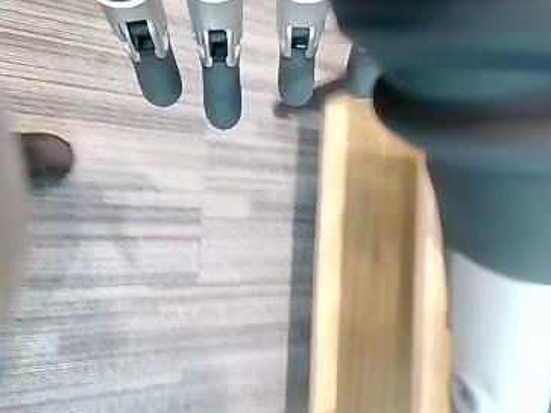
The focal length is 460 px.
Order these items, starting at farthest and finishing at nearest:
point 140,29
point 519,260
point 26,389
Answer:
point 26,389, point 140,29, point 519,260

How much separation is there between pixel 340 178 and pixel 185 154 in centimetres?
19.7

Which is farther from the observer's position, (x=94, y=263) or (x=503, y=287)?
(x=94, y=263)

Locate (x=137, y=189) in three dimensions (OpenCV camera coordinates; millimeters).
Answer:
(-168, -22, 545)

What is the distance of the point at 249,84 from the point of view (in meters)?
0.613

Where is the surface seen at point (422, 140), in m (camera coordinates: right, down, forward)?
(0.020, -0.009, 0.063)

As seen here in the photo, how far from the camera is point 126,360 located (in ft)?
1.803

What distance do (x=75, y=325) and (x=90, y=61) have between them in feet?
0.997

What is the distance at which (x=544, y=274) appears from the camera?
0.063m

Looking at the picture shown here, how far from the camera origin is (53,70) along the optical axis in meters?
0.494

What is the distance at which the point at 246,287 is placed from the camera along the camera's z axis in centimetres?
62.2

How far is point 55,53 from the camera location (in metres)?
0.493

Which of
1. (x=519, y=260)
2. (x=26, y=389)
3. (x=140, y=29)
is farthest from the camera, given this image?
(x=26, y=389)

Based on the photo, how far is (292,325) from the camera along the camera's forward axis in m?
0.658

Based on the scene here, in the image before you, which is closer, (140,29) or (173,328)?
(140,29)

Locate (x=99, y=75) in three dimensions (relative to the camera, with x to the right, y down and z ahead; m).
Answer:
(-0.206, -0.154, 0.517)

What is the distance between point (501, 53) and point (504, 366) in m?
0.046

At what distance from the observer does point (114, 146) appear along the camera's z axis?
1.734ft

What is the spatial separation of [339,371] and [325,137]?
0.287m

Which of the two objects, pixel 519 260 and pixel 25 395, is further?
pixel 25 395

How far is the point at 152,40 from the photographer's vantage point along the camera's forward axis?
0.139 m

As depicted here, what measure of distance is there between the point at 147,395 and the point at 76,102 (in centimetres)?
36.0

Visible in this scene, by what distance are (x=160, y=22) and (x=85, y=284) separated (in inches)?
17.75
